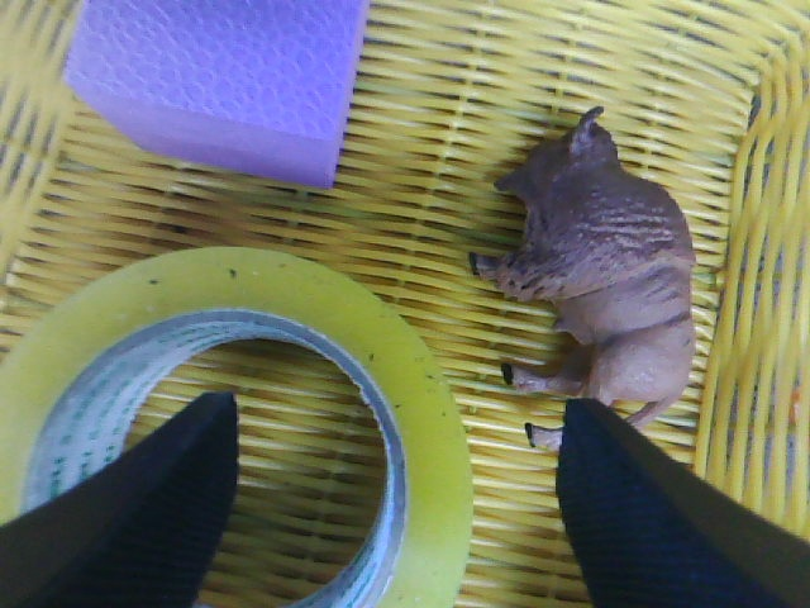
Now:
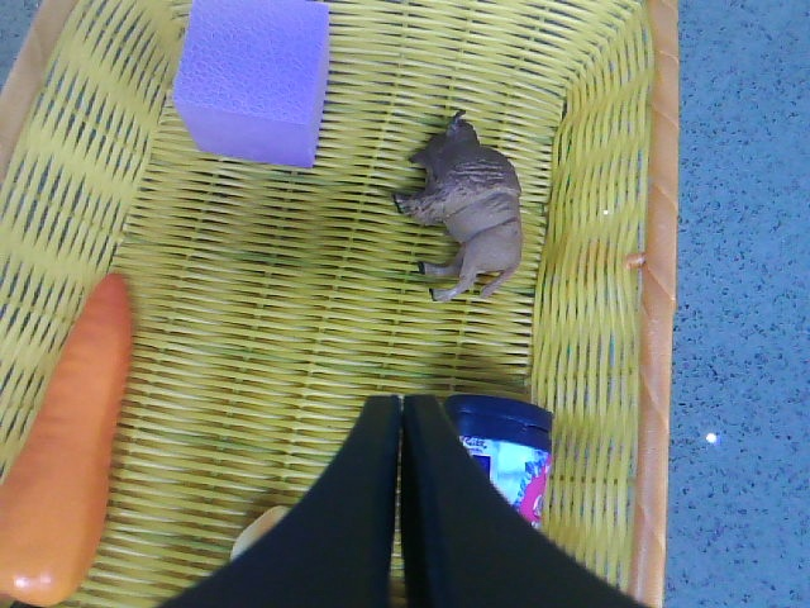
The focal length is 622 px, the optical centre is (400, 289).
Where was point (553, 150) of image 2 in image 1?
[735, 176]
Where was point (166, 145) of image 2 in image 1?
[89, 136]
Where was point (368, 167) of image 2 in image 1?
[425, 191]
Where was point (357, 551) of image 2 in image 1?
on the gripper
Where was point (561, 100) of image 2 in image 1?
[748, 91]
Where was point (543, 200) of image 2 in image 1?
[714, 263]
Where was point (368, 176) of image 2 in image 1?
[424, 207]
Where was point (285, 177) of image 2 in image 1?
[285, 201]
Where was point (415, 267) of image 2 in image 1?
[496, 370]
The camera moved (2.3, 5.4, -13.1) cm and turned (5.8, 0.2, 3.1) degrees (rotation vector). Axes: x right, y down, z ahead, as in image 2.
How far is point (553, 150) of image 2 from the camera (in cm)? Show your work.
Same point in image 1: (735, 176)
Lens distortion: small
With the camera's turn undone = (735, 176) rotated by (-5.8, -0.2, -3.1) degrees = (723, 223)
Parallax in x = 723 - 553 = 170 px
Pixels from centre = 723 - 400 = 323 px
Depth = (focal length * move right - pixels from centre * move ahead) / parallax = (622 * 2.3 - 323 * (-13.1)) / 170 = (1430.6 - (-4231.3)) / 170 = 5661.9 / 170 = 33.3 cm
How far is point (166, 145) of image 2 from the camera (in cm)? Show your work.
Same point in image 1: (89, 136)
Lens distortion: small
With the camera's turn undone = (89, 136) rotated by (-5.8, -0.2, -3.1) degrees = (86, 218)
Parallax in x = 86 - 166 = -80 px
Pixels from centre = 86 - 400 = -314 px
Depth = (focal length * move right - pixels from centre * move ahead) / parallax = (622 * 2.3 - (-314) * (-13.1)) / (-80) = (1430.6 - 4113.4) / (-80) = -2682.8 / (-80) = 33.5 cm
